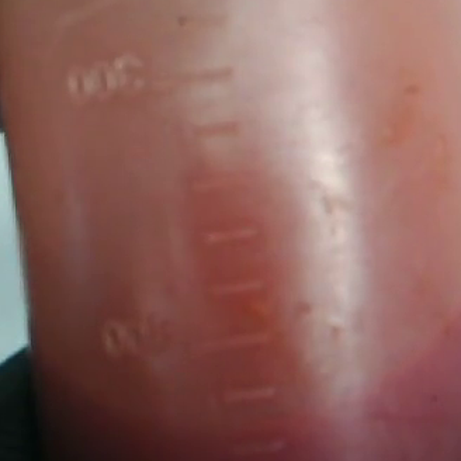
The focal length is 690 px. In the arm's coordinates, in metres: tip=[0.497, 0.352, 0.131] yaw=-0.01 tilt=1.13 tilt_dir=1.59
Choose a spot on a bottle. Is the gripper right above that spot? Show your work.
Bottle: at (276, 321)
Spot straight below the gripper: (294, 403)
Error right in the image ≈ -0.001 m
Error up in the image ≈ -0.018 m (measured parallel to the ground, though from here the point appears above the landing spot)
Image right, in the arm's axes = (cos(yaw), sin(yaw)) = (cos(-0.01), sin(-0.01)) = (1.000, -0.010)
Image up, in the arm's axes = (-sin(yaw), cos(yaw)) = (0.010, 1.000)
Move = error right × image right + error up × image up = -0.001 × (1.000, -0.010) + (-0.018) × (0.010, 1.000) = (-0.001, -0.018) m
Target = tip + move = (0.497, 0.352) + (-0.001, -0.018) = (0.496, 0.334) m
Length of the move = √((-0.001)² + (-0.018)²) = 0.018 m
Lined up (within 0.02 m)? 0.018 < 0.02, so yes
